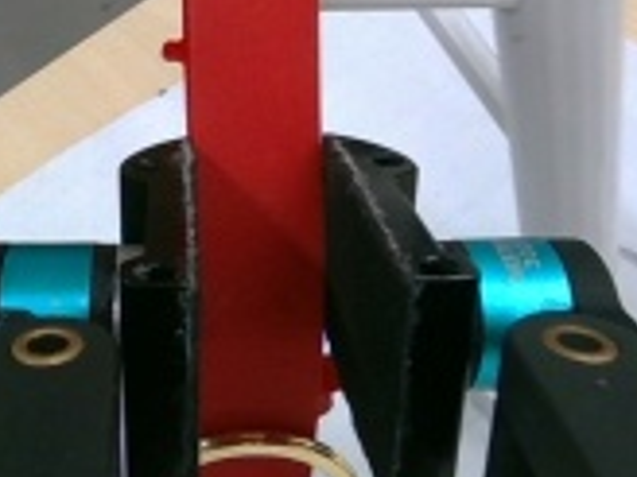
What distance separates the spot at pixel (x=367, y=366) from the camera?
9.0 cm.
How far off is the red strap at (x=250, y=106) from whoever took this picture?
10.1 cm.
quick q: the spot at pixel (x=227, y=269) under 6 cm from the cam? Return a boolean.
False
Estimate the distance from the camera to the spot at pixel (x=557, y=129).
15.4 cm.
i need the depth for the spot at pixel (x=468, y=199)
27.9 cm.
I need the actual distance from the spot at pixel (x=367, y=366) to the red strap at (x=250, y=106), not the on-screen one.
3.3 cm.
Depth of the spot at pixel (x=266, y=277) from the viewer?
10.7 cm.
